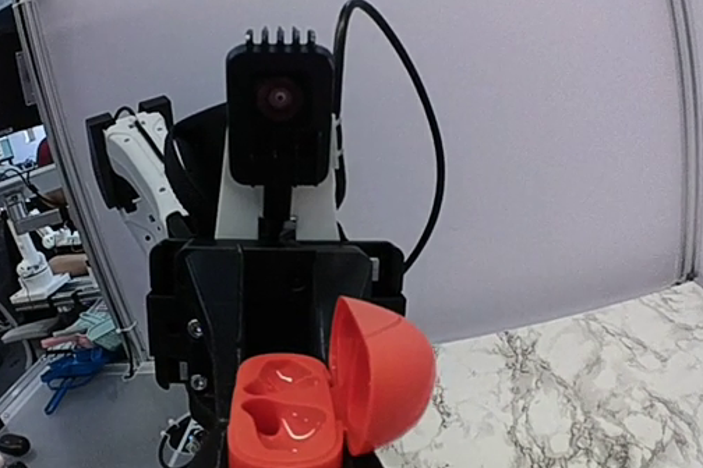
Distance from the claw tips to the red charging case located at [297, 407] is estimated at 1.8 centimeters.
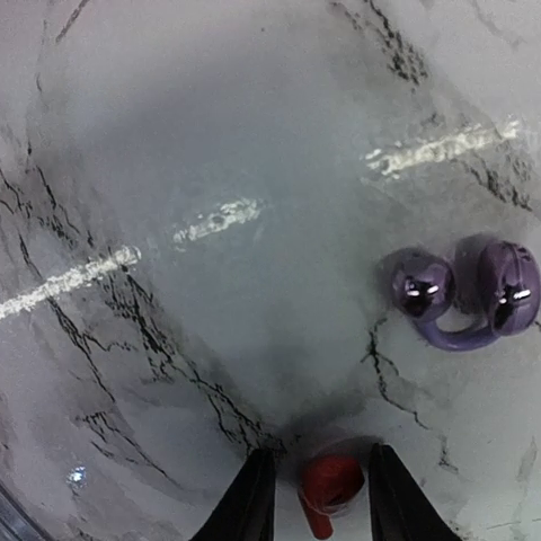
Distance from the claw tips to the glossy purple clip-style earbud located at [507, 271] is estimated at 6.7 centimeters.
